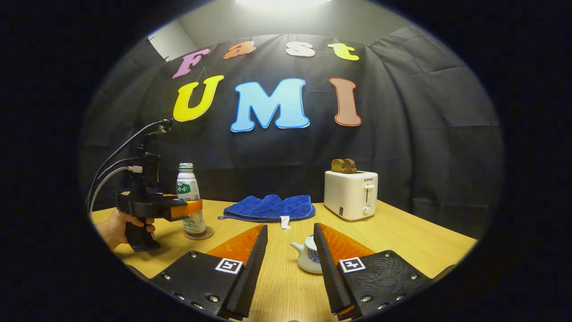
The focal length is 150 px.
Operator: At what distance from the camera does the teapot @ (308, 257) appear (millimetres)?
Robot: 182 millimetres
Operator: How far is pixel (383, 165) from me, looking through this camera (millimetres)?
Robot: 589 millimetres
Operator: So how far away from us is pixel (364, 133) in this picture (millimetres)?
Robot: 632 millimetres
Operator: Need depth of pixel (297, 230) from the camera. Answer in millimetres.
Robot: 364 millimetres
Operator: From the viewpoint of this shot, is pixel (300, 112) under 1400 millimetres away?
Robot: yes
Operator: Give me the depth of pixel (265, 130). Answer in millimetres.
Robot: 624 millimetres
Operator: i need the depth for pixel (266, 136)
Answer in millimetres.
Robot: 624 millimetres
